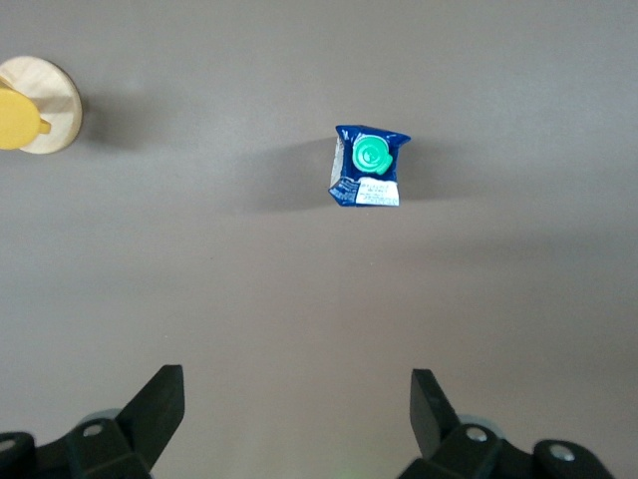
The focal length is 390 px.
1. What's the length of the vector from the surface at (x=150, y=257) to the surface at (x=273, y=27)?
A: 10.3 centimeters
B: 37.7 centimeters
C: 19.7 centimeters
B
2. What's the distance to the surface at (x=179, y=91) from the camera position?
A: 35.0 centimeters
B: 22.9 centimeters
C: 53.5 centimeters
C
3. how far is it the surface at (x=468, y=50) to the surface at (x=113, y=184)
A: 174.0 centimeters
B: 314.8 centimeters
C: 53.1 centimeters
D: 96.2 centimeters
C
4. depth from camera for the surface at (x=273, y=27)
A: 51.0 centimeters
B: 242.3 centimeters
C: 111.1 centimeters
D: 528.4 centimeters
A
